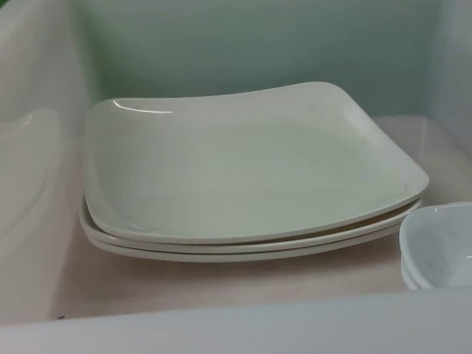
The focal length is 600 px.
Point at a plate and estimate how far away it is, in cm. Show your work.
Pixel: (268, 165)
Opposite edges: (85, 179), (403, 152)
Apparent size = √((403 − 85)² + (179 − 152)²) = 319 px
Physical size ≈ 23.9 cm
Depth = focal length × physical size ÷ apparent size = 600 × 23.9 ÷ 319 = 45.0 cm
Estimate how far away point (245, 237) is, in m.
0.37
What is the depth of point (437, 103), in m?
0.61
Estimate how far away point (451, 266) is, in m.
0.35
